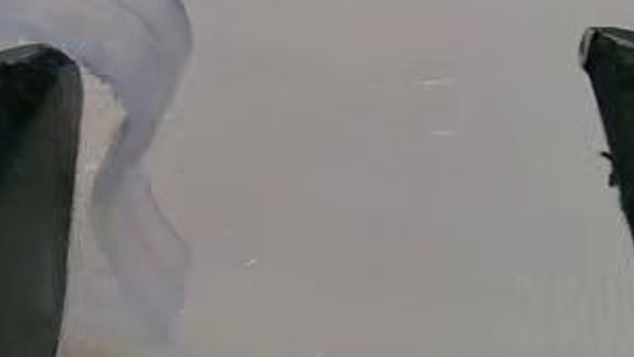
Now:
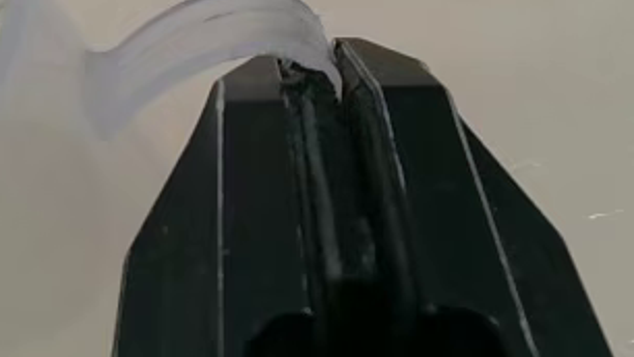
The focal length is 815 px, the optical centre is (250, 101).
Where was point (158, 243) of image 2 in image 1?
on the gripper
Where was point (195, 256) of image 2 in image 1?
on the gripper
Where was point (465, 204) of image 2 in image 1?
on the gripper
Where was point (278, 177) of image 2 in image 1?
on the gripper
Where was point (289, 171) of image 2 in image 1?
on the gripper
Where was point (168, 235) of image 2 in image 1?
on the gripper
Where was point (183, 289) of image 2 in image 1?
on the gripper
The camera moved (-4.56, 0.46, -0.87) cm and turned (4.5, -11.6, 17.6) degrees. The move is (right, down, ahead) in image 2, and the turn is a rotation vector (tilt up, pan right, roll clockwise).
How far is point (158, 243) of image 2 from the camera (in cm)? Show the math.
Match in image 1: it moves with the camera, so can't triangulate
Depth by eye: about 6.5 cm
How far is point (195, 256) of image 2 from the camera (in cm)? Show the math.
Match in image 1: it moves with the camera, so can't triangulate
Depth by eye: about 6.3 cm
